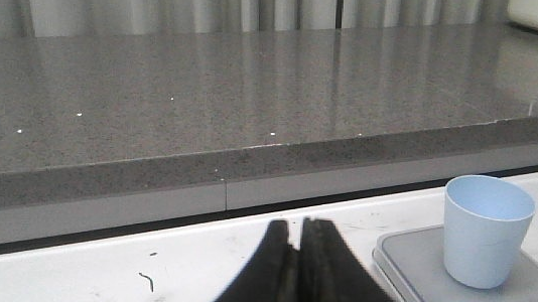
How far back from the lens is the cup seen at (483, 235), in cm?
41.7 cm
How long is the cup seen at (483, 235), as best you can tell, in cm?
10.1 cm
